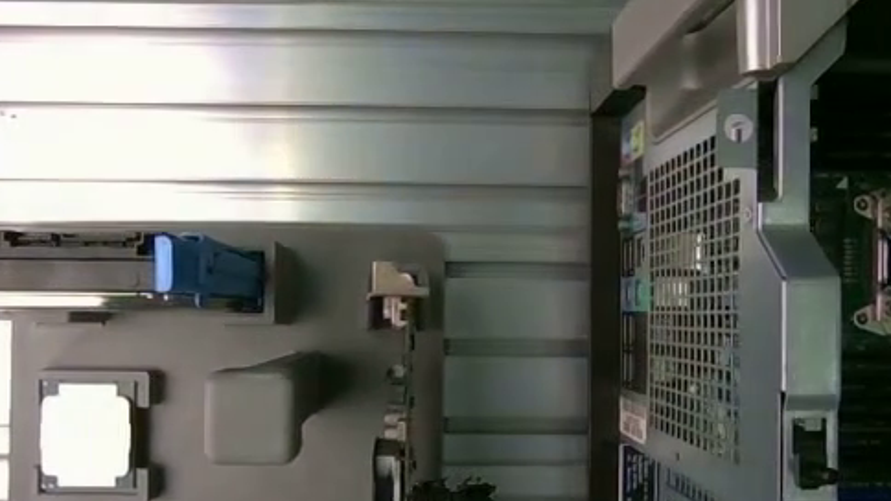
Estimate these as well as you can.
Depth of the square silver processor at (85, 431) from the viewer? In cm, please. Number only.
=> 34.9
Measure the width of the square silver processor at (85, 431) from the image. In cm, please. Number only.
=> 4.3
